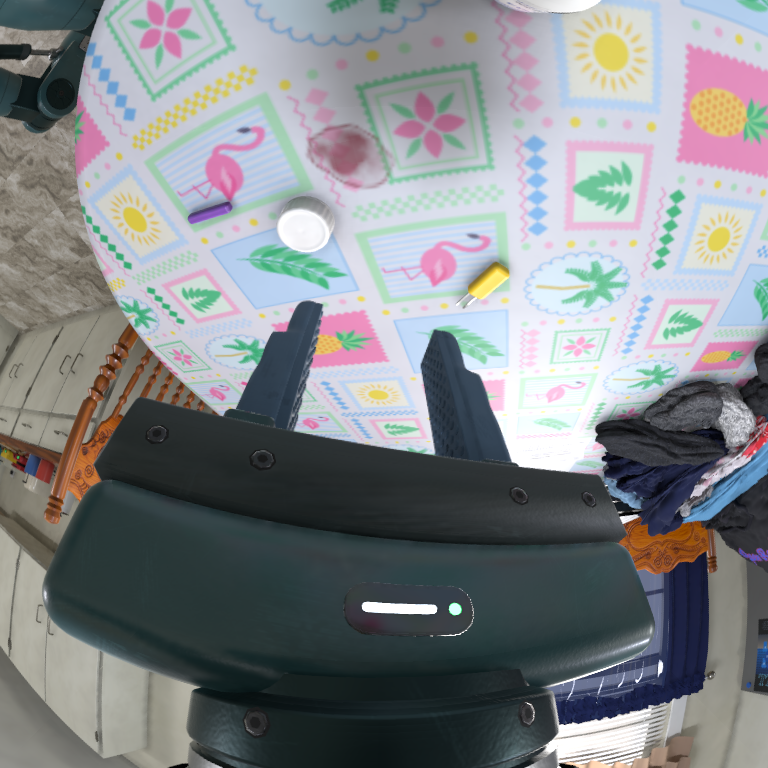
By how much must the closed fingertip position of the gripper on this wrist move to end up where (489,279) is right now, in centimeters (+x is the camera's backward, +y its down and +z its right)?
(-12.6, -6.6, 9.2)

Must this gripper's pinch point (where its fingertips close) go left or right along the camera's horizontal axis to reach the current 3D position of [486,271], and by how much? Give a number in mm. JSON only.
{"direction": "right", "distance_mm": 89}

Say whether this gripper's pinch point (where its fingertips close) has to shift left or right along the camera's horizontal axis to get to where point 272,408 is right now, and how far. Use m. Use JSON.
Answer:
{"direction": "left", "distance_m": 0.024}

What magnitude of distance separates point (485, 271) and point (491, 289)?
0.058 ft

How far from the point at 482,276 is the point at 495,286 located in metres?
0.015

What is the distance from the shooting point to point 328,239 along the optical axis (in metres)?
0.272

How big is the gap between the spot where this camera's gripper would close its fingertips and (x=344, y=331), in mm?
231

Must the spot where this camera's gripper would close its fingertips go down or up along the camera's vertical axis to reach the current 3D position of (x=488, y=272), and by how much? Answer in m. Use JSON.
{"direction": "up", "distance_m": 0.071}

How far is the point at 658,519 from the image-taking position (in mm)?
588

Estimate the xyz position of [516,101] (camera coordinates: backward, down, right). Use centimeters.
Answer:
(-15.7, -17.2, 8.1)

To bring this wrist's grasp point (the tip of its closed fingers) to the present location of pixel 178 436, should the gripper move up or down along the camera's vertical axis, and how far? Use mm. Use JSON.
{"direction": "down", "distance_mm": 30}

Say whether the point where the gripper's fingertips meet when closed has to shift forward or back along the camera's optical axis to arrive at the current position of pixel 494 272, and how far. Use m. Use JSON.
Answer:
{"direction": "forward", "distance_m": 0.119}

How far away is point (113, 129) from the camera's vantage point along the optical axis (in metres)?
0.168

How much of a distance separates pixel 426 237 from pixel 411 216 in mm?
23

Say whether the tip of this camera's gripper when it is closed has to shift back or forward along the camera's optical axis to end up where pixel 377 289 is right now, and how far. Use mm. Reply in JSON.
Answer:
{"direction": "forward", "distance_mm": 167}

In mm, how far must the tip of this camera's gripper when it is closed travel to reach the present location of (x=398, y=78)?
161

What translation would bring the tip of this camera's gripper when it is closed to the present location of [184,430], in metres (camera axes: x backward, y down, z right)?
(0.094, 0.029, -0.032)

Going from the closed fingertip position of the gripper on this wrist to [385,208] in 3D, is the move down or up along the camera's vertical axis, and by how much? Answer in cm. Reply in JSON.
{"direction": "up", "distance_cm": 11.0}

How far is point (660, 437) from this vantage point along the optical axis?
42.7 centimetres

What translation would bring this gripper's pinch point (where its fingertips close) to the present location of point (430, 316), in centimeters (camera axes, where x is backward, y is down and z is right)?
(-19.1, -4.6, 5.0)
